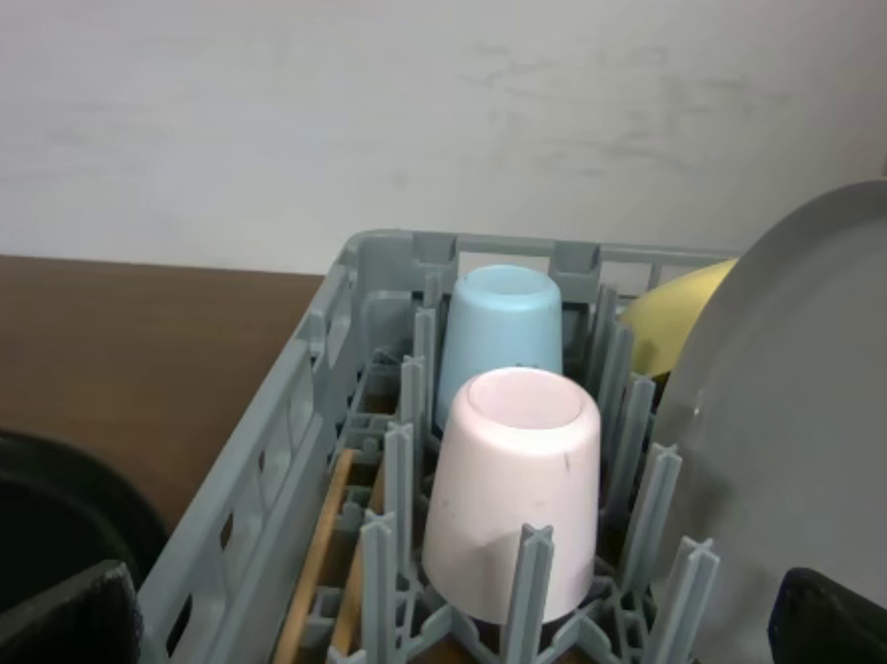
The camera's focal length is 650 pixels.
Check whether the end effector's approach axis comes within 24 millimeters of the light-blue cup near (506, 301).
no
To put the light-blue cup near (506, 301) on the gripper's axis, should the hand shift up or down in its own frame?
down
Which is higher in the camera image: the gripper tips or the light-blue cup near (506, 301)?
the light-blue cup near (506, 301)
